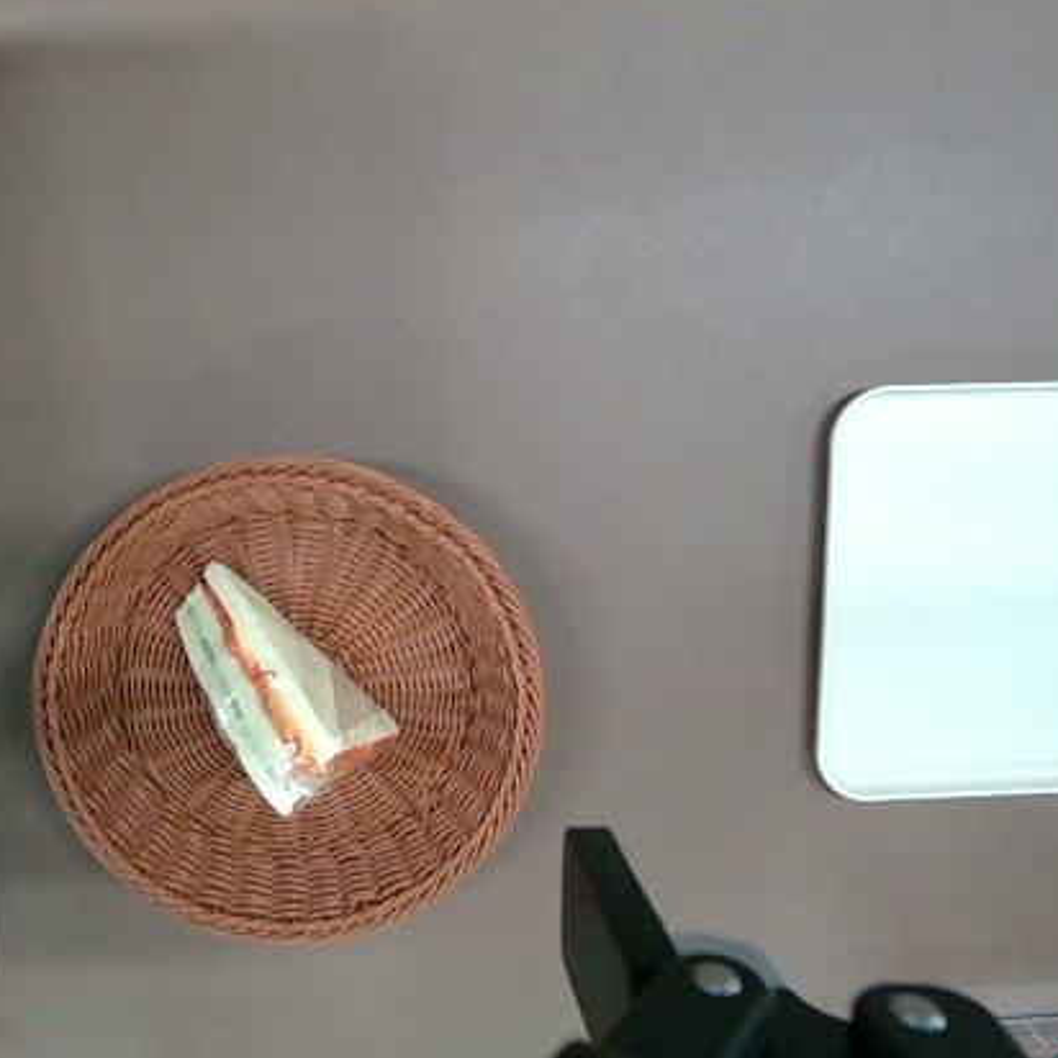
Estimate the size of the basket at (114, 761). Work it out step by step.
Physical span ≈ 29.0 cm
Opposite edges: (34, 699), (543, 699)
Span in the image = 543 - 34 = 509 px
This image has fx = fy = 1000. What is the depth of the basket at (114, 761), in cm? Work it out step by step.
Depth = focal length · physical span / span in the image = 1000 · 29.0 / 509 = 57.0 cm
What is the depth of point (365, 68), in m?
0.568
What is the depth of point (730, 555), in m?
0.620
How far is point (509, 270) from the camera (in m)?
0.588
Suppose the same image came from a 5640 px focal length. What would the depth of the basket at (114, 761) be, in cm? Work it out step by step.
Depth = focal length · physical span / span in the image = 5640 · 29.0 / 509 = 321.3 cm
